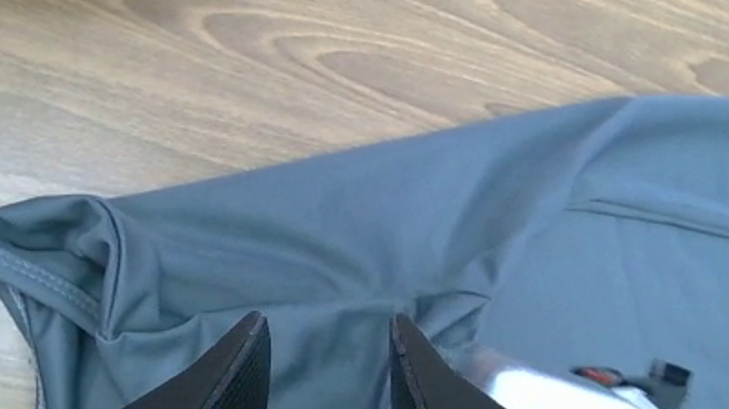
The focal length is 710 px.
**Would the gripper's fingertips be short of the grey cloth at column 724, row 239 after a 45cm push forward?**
nope

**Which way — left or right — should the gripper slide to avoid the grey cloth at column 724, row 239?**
left

